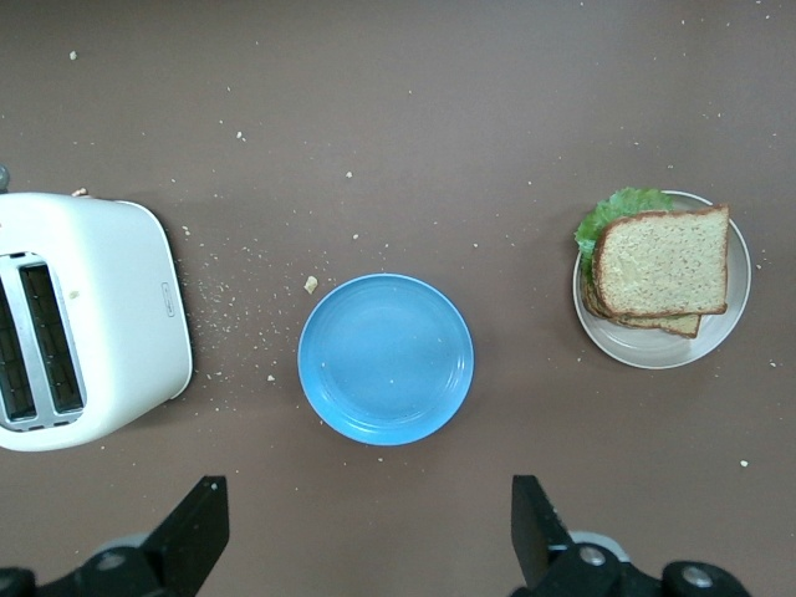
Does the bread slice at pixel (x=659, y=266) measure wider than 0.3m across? Nope.
